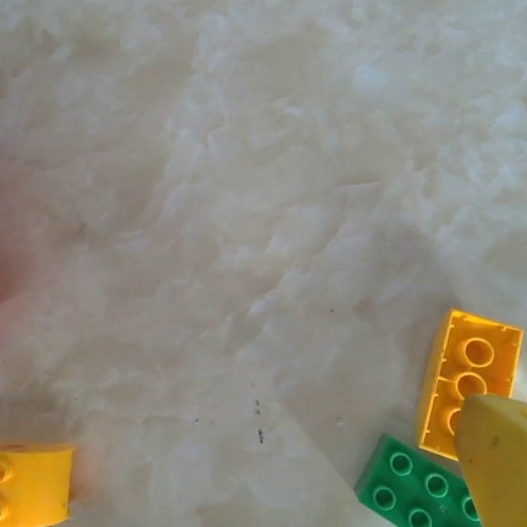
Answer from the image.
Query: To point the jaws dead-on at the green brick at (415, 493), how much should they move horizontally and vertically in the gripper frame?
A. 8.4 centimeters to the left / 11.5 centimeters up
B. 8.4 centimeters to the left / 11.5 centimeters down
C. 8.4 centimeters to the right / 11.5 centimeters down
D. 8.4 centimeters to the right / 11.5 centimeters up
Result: C. 8.4 centimeters to the right / 11.5 centimeters down
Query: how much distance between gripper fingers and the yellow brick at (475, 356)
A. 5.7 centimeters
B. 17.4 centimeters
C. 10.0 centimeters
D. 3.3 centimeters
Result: B. 17.4 centimeters
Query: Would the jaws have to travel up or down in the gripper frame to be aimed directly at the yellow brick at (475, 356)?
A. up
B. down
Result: B. down
